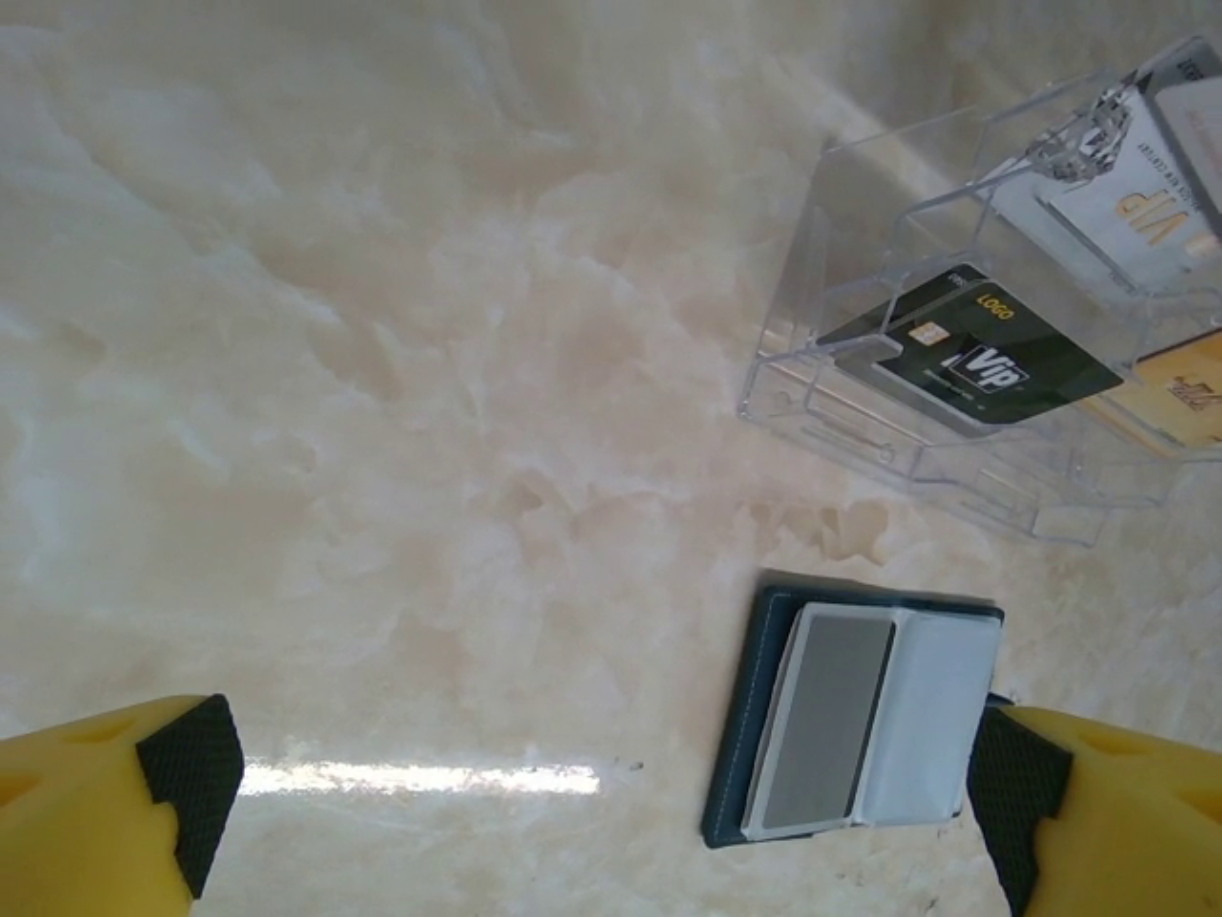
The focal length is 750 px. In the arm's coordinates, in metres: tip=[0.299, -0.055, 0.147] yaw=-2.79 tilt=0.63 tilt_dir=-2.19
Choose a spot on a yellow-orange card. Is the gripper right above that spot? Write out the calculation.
Yellow-orange card: pixel (1184, 392)
Where the gripper would land: (354, 537)
Gap right in the picture ≈ 0.283 m
Gap up in the picture ≈ 0.040 m
Picture right, in the arm's axes = (cos(yaw), sin(yaw)) = (cos(-2.79), sin(-2.79)) = (-0.939, -0.344)
Picture up, in the arm's axes = (-sin(yaw), cos(yaw)) = (0.344, -0.939)
Move = gap right × picture right + gap up × picture up = 0.283 × (-0.939, -0.344) + 0.040 × (0.344, -0.939) = (-0.252, -0.135) m
New position = tip + move = (0.299, -0.055) + (-0.252, -0.135) = (0.047, -0.190) m
Length of the move = √((-0.252)² + (-0.135)²) = 0.286 m
Lined up (within 0.02 m)? 0.286 ≥ 0.02, so no
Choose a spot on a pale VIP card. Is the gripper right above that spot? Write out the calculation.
Pale VIP card: pixel (1137, 191)
Where the gripper would land: (354, 537)
Gap right in the picture ≈ 0.198 m
Gap up in the picture ≈ 0.098 m
Picture right, in the arm's axes = (cos(yaw), sin(yaw)) = (cos(-2.79), sin(-2.79)) = (-0.939, -0.344)
Picture up, in the arm's axes = (-sin(yaw), cos(yaw)) = (0.344, -0.939)
Move = gap right × picture right + gap up × picture up = 0.198 × (-0.939, -0.344) + 0.098 × (0.344, -0.939) = (-0.152, -0.160) m
New position = tip + move = (0.299, -0.055) + (-0.152, -0.160) = (0.147, -0.215) m
Length of the move = √((-0.152)² + (-0.160)²) = 0.221 m
Lined up (within 0.02 m)? 0.221 ≥ 0.02, so no
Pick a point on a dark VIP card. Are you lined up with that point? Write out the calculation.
Dark VIP card: pixel (974, 354)
Where the gripper would land: (354, 537)
Gap right in the picture ≈ 0.184 m
Gap up in the picture ≈ 0.053 m
Picture right, in the arm's axes = (cos(yaw), sin(yaw)) = (cos(-2.79), sin(-2.79)) = (-0.939, -0.344)
Picture up, in the arm's axes = (-sin(yaw), cos(yaw)) = (0.344, -0.939)
Move = gap right × picture right + gap up × picture up = 0.184 × (-0.939, -0.344) + 0.053 × (0.344, -0.939) = (-0.155, -0.113) m
New position = tip + move = (0.299, -0.055) + (-0.155, -0.113) = (0.144, -0.168) m
Length of the move = √((-0.155)² + (-0.113)²) = 0.192 m
Lined up (within 0.02 m)? 0.192 ≥ 0.02, so no
